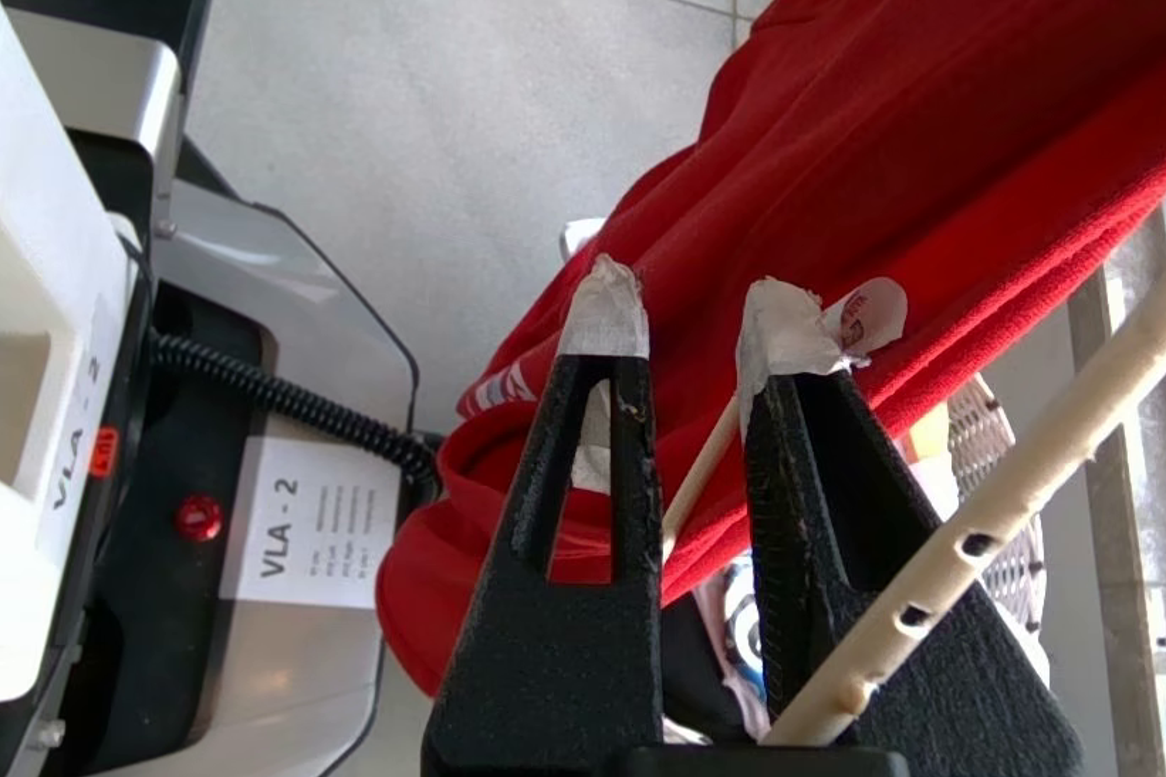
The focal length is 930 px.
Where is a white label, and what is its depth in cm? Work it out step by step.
Pixel: (317, 510)
Edge pixels: (300, 604), (327, 443)
Apparent span = sqrt((327 - 300)^2 + (604 - 443)^2) = 163 px
True span: about 10.2 cm
Depth = focal length * true span / apparent span = 930 * 10.2 / 163 = 58.2 cm
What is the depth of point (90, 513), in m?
0.386
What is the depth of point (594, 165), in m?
1.040
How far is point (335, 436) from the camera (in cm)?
60.1
